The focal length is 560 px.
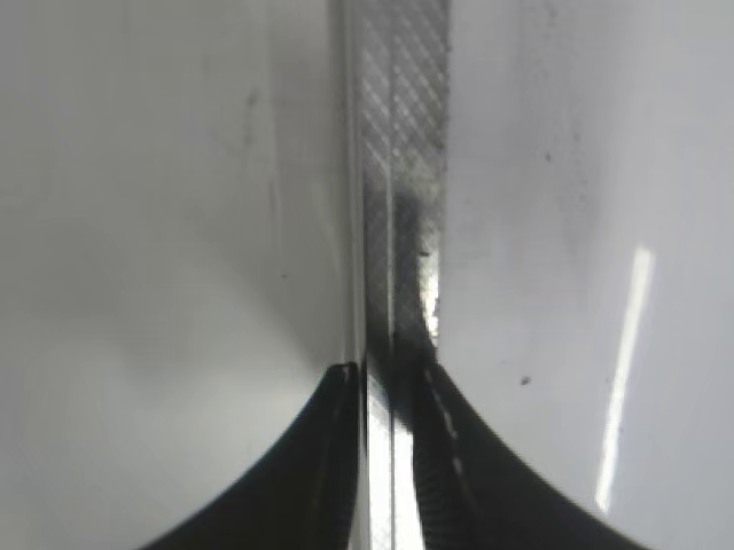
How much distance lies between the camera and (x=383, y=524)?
12.9 centimetres

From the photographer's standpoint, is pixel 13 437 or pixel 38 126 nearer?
pixel 38 126

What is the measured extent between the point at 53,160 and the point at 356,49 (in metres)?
0.057

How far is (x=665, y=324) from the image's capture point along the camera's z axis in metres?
0.129

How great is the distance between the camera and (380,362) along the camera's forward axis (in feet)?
0.379

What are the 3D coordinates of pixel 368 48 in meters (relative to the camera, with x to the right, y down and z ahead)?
(0.000, -0.036, 0.097)

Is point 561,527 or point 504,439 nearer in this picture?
point 561,527

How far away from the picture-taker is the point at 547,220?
4.49 inches

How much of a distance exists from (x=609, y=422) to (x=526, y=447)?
2.1 centimetres

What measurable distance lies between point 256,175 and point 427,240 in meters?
0.035

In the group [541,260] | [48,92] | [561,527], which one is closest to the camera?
[561,527]

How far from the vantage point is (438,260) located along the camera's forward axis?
0.367 ft

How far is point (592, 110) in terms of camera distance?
0.350 feet

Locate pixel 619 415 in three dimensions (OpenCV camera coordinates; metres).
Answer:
(0.061, 0.038, 0.137)

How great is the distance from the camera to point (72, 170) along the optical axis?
10.1 cm

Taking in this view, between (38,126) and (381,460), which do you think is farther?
(381,460)

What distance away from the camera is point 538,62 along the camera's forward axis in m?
0.102

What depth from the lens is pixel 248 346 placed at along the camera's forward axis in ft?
0.387

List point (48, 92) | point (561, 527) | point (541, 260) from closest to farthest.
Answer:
point (561, 527), point (48, 92), point (541, 260)

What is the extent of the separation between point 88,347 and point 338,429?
5.7 cm

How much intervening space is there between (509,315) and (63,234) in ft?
0.294

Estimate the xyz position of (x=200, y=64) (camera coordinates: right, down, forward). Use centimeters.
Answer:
(-2.9, -3.3, 9.7)

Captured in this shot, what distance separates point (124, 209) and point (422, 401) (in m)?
0.065
